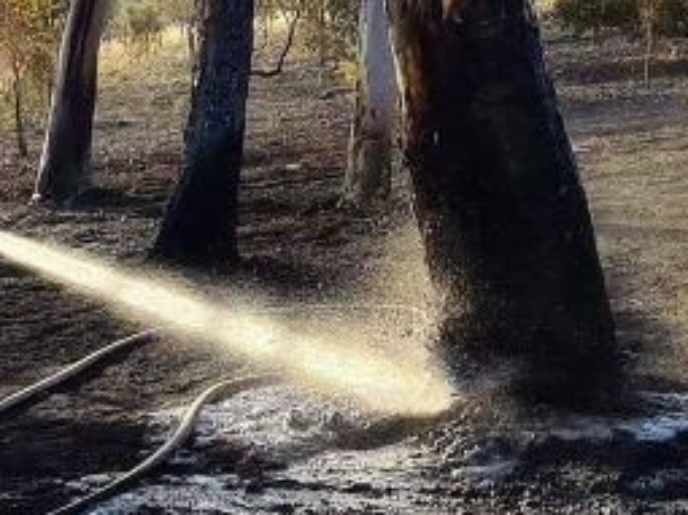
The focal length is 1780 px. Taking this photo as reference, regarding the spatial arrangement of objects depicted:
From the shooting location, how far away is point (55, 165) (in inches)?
665

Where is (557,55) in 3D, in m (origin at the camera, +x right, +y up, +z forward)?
(3.71, 3.52, 31.37)

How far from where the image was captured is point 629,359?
8.52 m

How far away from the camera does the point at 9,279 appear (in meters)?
12.4

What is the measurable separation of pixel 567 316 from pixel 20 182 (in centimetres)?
1244

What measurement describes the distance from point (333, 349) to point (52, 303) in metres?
2.96

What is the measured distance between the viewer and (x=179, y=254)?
1241cm

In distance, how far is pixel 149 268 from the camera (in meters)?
12.3

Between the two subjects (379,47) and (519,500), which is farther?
(379,47)

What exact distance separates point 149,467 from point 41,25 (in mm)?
15912

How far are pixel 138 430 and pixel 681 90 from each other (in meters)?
18.7

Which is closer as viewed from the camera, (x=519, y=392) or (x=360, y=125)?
(x=519, y=392)

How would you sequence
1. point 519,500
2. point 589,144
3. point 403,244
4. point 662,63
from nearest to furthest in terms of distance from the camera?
point 519,500
point 403,244
point 589,144
point 662,63

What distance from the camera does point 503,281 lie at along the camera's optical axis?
7.36 m

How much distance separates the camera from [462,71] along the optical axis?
715 cm

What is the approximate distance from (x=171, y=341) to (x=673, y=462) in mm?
3665

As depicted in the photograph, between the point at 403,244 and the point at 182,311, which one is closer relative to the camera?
the point at 182,311

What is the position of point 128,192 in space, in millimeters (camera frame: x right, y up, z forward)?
(-2096, 630, 17237)

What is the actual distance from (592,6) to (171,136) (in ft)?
32.0

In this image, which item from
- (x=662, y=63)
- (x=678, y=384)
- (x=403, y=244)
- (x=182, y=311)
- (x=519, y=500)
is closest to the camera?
(x=519, y=500)

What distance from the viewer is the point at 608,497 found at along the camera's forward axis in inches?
245

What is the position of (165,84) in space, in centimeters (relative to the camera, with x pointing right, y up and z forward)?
(-318, 308, 3180)

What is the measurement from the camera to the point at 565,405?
7227 mm
